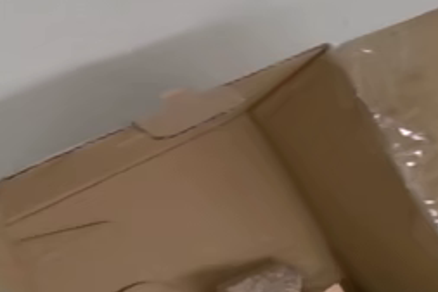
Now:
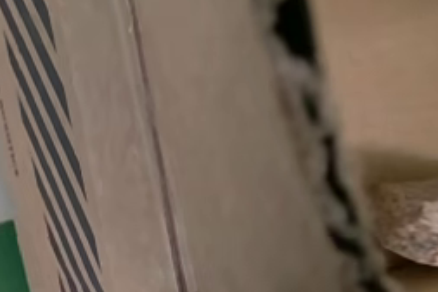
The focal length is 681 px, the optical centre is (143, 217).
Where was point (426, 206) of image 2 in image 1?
[230, 289]
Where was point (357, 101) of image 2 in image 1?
[183, 246]
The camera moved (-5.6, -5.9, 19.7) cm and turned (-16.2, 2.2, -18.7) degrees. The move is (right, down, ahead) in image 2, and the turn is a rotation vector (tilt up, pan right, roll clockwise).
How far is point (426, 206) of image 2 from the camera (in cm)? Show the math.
Match in image 1: (230, 289)
Lens distortion: small
Corrected for the turn = (230, 289) rotated by (16.2, -2.2, 18.7) degrees = (208, 119)
Disparity in x = 208 − 426 = -218 px
Pixels from centre = 208 − 143 = 65 px
Depth = (focal length × move right − pixels from centre × move ahead) / disparity = (681 × (-5.6) − 65 × 19.7) / (-218) = (-3813.6 − 1280.5) / (-218) = -5094.1 / (-218) = 23.4 cm
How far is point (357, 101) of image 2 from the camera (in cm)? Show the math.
Match in image 1: (183, 246)
Lens distortion: small
Corrected for the turn = (183, 246) rotated by (16.2, -2.2, 18.7) degrees = (178, 61)
Disparity in x = 178 − 357 = -179 px
Pixels from centre = 178 − 143 = 35 px
Depth = (focal length × move right − pixels from centre × move ahead) / disparity = (681 × (-5.6) − 35 × 19.7) / (-179) = (-3813.6 − 689.5) / (-179) = -4503.1 / (-179) = 25.2 cm
